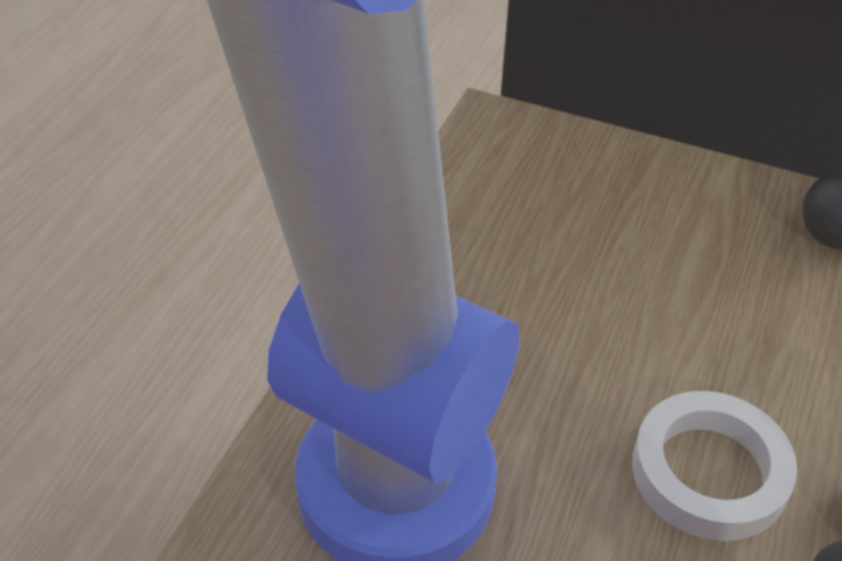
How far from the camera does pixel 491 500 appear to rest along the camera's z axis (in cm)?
70.7

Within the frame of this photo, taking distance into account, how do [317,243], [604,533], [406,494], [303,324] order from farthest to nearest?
[604,533], [406,494], [303,324], [317,243]

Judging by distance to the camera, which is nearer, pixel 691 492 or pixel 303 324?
pixel 303 324

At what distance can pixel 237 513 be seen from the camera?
728mm

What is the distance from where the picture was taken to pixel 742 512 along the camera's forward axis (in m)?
0.706

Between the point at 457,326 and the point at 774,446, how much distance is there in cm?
29.6

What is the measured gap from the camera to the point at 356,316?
0.519m

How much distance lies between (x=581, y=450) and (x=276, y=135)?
43.4 cm

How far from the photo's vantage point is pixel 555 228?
3.055 ft

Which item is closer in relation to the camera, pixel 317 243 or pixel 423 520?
pixel 317 243

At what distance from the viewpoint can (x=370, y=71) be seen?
387mm

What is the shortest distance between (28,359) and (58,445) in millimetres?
205

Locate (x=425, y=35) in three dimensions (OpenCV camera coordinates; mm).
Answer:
(2, -98, 415)

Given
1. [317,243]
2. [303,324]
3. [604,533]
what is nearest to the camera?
[317,243]

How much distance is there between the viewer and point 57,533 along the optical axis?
62.86 inches

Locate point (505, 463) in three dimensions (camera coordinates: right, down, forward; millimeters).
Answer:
(62, 134, 759)

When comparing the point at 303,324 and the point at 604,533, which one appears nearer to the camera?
the point at 303,324

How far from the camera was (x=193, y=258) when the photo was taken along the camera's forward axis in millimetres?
2008

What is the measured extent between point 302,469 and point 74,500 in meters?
1.058

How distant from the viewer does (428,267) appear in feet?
1.671

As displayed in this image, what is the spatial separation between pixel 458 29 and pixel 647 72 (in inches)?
57.83

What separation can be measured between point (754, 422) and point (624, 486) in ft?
0.355

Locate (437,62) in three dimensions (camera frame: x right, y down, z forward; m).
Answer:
(0.039, -0.519, 2.466)
